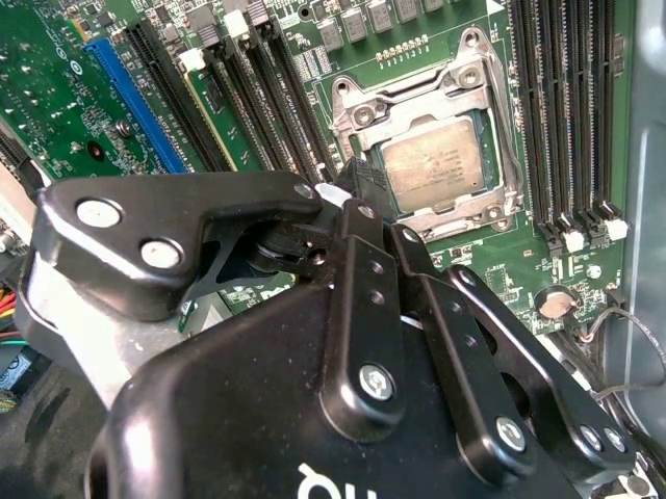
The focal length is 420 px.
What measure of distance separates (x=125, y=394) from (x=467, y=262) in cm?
20.8

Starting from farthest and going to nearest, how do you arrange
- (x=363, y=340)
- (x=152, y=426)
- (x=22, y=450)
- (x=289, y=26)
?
(x=22, y=450) > (x=289, y=26) > (x=363, y=340) > (x=152, y=426)

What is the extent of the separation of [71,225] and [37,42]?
10.6 centimetres

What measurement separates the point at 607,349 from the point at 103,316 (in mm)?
337

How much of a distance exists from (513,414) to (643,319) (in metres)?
0.219

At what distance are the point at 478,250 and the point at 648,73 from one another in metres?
0.109

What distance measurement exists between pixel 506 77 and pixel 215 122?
0.413 ft

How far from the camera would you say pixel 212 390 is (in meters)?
0.062

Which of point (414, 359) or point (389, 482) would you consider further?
point (414, 359)

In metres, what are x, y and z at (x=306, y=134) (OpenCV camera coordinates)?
(-0.011, -0.053, 0.192)

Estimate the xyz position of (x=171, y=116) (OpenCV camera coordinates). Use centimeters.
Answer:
(-7.4, -6.1, 18.9)

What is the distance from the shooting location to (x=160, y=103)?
186 mm

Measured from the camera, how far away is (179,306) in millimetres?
80

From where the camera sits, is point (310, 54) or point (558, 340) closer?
point (310, 54)

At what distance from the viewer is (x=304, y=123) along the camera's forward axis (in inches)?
7.42

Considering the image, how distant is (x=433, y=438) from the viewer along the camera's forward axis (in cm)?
7.4

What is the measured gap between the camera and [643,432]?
285mm

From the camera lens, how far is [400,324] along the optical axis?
0.288 feet

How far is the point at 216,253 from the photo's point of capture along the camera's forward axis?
0.339 ft

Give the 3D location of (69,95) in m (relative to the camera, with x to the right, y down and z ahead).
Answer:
(-0.092, -0.054, 0.143)

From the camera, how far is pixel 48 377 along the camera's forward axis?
0.214m

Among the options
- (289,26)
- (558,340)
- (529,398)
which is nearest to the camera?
(529,398)

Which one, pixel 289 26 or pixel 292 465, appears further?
pixel 289 26
